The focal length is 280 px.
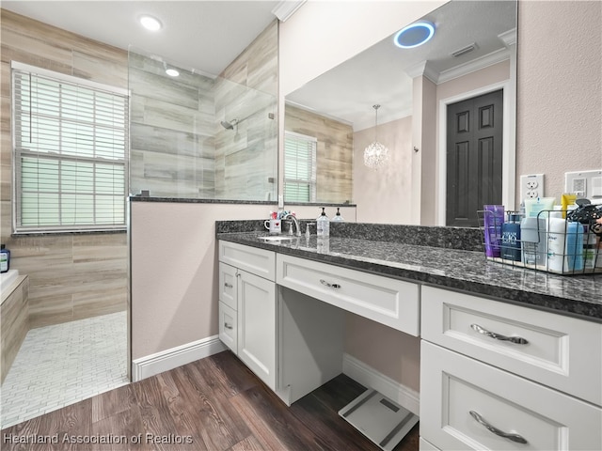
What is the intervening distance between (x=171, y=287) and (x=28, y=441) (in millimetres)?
891

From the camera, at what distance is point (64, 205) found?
260 centimetres

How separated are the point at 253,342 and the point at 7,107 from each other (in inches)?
109

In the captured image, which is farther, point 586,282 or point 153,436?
point 153,436

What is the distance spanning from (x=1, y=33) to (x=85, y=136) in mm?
922

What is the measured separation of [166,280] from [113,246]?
4.56 feet

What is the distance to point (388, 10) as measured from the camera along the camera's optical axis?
1.53 m

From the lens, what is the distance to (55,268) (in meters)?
2.53

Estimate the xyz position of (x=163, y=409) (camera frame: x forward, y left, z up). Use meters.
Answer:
(1.45, 0.71, -0.95)

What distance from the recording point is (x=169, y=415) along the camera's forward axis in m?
1.40

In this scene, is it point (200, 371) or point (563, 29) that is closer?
point (563, 29)

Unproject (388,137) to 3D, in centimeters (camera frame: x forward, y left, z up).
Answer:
(157, -48, 49)

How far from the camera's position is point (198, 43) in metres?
2.70

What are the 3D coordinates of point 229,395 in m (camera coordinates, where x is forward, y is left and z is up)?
(1.56, 0.39, -0.94)

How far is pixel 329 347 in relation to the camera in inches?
66.3

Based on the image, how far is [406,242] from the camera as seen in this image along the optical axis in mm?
1448

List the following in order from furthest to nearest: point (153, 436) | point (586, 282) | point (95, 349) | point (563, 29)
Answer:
point (95, 349) > point (153, 436) > point (563, 29) > point (586, 282)

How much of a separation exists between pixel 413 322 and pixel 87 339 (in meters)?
2.61

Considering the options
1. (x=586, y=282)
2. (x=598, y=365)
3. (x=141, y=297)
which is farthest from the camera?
(x=141, y=297)

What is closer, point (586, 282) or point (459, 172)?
point (586, 282)

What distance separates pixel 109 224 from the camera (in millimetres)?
2809

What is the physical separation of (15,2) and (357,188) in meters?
3.12

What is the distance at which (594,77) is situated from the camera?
2.97 ft
